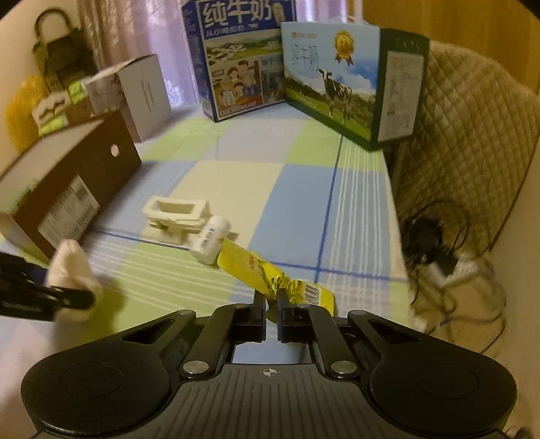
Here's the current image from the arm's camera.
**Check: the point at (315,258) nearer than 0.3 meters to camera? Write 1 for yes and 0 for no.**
1

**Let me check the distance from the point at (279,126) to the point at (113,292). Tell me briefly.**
I'd say 0.398 meters.

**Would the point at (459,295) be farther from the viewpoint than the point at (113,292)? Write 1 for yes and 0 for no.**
1

